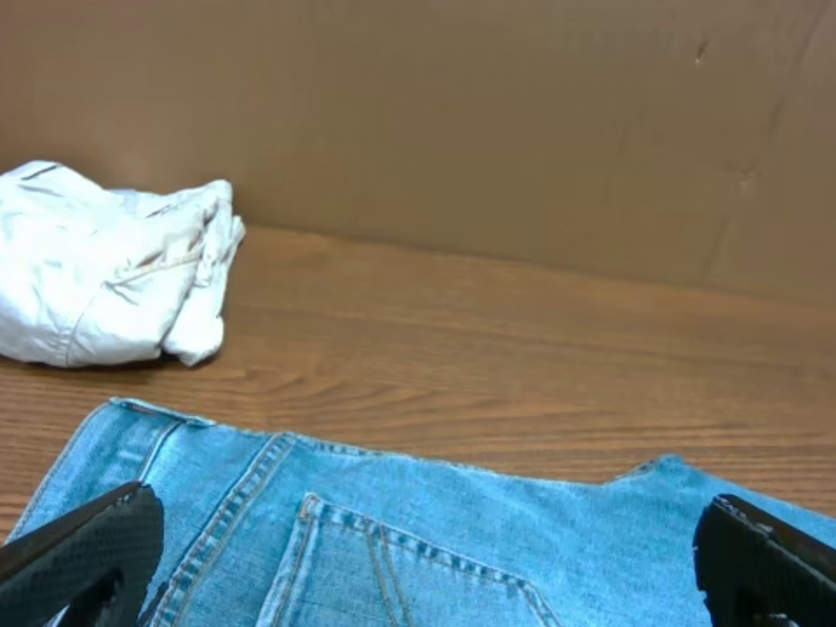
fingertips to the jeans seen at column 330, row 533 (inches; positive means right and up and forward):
(-2, -6, 5)
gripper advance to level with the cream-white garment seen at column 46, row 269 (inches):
10
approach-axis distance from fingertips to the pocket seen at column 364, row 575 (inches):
4
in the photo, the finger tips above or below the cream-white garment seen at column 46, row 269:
below
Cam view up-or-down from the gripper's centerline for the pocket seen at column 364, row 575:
down
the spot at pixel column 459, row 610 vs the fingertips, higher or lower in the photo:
lower
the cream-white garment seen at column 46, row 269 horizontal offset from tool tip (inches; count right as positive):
-10
